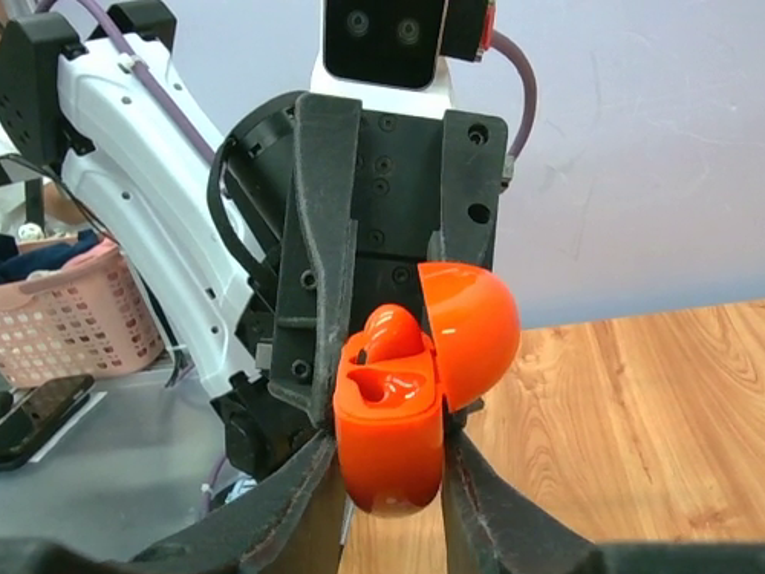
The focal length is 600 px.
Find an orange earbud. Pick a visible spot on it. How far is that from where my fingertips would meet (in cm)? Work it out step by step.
Where the fingertips would meet: at (393, 442), depth ≈ 14.9 cm
Orange earbud: at (398, 374), depth ≈ 11.2 cm
Ahead = object depth - fingertip depth = 11.2 - 14.9 = -3.7 cm
Right of the fingertips ≈ 0.3 cm
Down from the fingertips ≈ -1.8 cm
Distance = √(ahead² + right² + down²) = √((-3.7)² + 0.3² + (-1.8)²) = 4.1 cm
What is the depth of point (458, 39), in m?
0.211
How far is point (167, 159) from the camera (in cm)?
34.5
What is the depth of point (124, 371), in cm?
83.0
